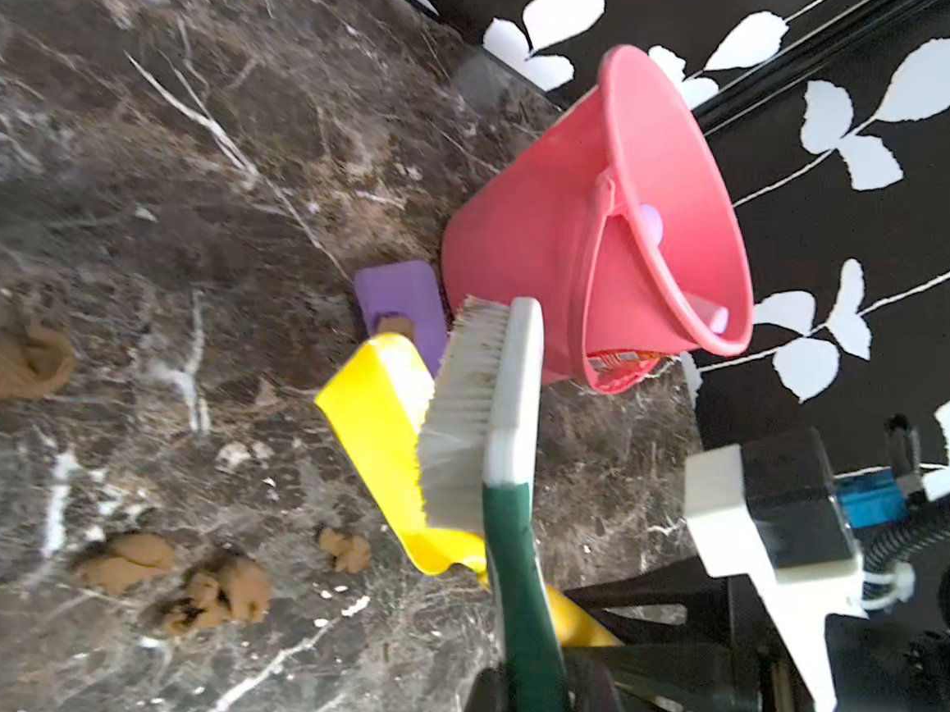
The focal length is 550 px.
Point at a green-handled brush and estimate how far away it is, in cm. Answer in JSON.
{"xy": [479, 430], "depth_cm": 13.1}
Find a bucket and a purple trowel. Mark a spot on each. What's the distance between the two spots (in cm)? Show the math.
Bucket: at (600, 229), depth ≈ 30.5 cm
Purple trowel: at (397, 297), depth ≈ 36.8 cm
Gap across the image ≈ 12.9 cm
Depth gap = 36.8 − 30.5 = 6.3 cm
Distance = √(gap across the image² + depth gap²) = √(12.9² + 6.3²) = 14.4 cm
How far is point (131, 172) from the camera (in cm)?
27.8
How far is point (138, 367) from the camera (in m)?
0.26
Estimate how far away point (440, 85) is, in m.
0.50
